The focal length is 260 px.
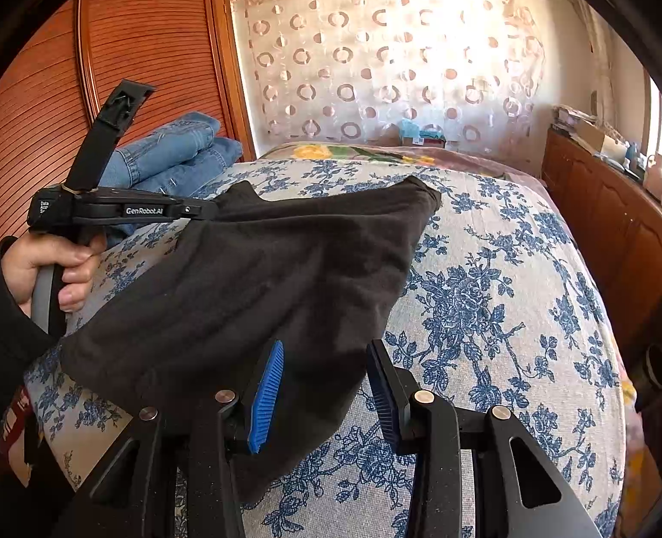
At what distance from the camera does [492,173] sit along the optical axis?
105.5 cm

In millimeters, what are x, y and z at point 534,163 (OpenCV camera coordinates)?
(1566, -833, 1507)

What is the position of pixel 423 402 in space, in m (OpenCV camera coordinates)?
(0.029, 0.041, 0.073)

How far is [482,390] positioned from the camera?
4.56 inches

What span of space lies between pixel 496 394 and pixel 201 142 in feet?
1.45

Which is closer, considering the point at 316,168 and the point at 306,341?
the point at 306,341

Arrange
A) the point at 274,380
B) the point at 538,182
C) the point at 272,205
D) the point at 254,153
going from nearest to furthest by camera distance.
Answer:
1. the point at 274,380
2. the point at 272,205
3. the point at 538,182
4. the point at 254,153

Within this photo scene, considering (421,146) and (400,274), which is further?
(421,146)

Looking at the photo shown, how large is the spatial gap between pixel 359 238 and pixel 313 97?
2085 millimetres

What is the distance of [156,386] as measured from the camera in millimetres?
125

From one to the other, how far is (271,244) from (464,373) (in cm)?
16.5

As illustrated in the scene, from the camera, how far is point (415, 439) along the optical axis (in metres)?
0.06

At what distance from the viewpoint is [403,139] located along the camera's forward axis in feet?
5.60

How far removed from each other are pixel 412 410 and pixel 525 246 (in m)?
0.21

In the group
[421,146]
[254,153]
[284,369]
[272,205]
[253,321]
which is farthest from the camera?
[254,153]

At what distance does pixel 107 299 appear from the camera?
19.8cm

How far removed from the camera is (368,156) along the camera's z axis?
120.0 cm

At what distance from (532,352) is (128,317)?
28.2cm

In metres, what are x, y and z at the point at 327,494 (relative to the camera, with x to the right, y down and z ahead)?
(-0.001, 0.099, 0.087)

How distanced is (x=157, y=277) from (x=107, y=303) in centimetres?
5.5

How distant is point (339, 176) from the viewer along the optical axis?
0.35m

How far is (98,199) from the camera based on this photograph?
0.13m

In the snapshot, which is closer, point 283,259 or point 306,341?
point 306,341
